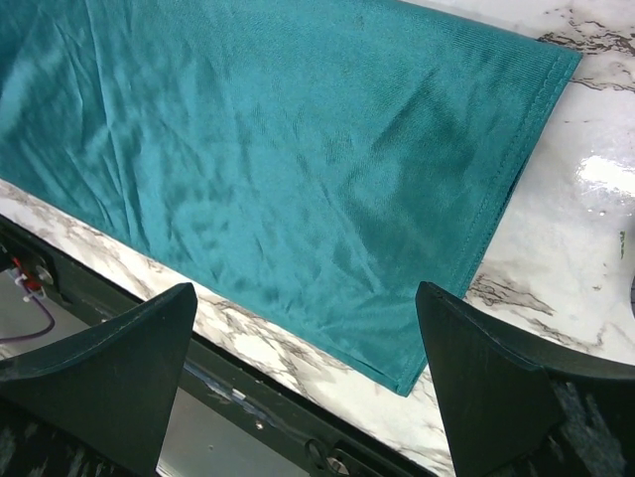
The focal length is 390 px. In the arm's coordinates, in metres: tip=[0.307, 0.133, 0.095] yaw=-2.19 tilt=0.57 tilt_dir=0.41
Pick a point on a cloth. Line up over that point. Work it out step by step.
Cloth: at (316, 158)
Going straight down, the gripper lands at: (380, 203)
Gap right in the picture ≈ -0.038 m
Gap up in the picture ≈ 0.019 m
Picture right, in the arm's axes = (cos(yaw), sin(yaw)) = (cos(-2.19), sin(-2.19)) = (-0.580, -0.814)
Picture up, in the arm's axes = (-sin(yaw), cos(yaw)) = (0.814, -0.580)
Move = gap right × picture right + gap up × picture up = -0.038 × (-0.580, -0.814) + 0.019 × (0.814, -0.580) = (0.038, 0.020) m
Target = tip + move = (0.307, 0.133) + (0.038, 0.020) = (0.345, 0.153) m
Length of the move = √(0.038² + 0.020²) = 0.043 m
Lined up already (within 0.02 m)? 0.043 ≥ 0.02, so no
